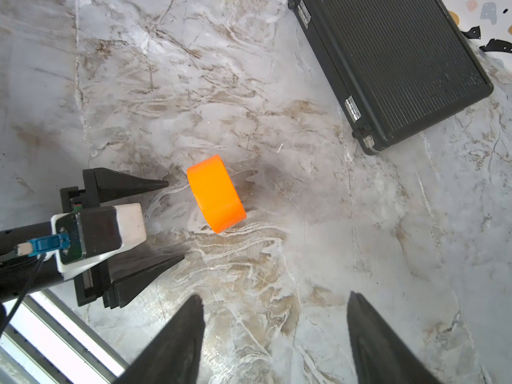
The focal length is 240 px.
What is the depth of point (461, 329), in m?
0.338
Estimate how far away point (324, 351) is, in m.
0.305
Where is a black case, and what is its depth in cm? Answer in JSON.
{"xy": [403, 71], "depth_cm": 33.7}
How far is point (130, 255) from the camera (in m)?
0.294
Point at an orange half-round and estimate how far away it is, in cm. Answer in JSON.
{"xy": [216, 195], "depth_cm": 20.1}
